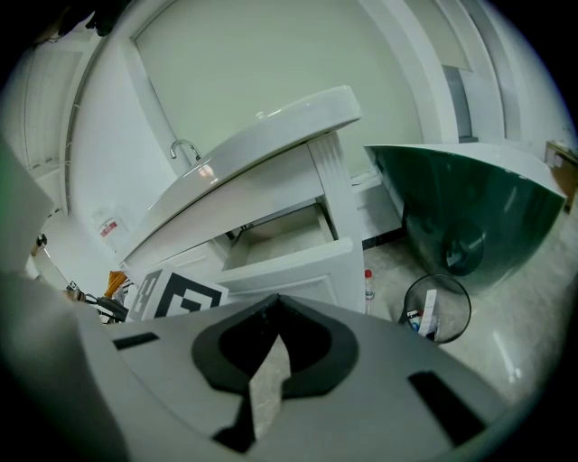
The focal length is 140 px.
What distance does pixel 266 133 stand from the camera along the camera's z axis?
14.8 centimetres

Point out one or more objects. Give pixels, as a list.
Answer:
- open drawer (298,262)

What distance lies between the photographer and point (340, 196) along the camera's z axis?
220mm

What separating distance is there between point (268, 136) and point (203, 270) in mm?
385

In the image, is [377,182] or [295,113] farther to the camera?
[377,182]

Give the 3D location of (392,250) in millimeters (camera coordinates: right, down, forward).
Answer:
(672, 127, 709)

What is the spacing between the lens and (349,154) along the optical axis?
684 millimetres

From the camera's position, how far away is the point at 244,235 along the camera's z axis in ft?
1.309

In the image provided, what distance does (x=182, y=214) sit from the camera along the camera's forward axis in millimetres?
259

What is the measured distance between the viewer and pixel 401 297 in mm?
509

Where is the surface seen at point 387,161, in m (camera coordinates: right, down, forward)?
(0.258, -0.170, 0.269)

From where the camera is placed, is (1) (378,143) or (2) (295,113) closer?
(2) (295,113)

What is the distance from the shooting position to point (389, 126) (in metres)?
0.558

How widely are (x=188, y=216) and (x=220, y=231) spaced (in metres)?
0.082

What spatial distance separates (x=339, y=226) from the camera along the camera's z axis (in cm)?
25.0

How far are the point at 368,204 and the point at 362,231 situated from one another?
0.173m

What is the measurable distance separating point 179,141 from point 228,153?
1.805 ft

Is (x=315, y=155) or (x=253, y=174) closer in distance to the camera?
(x=315, y=155)
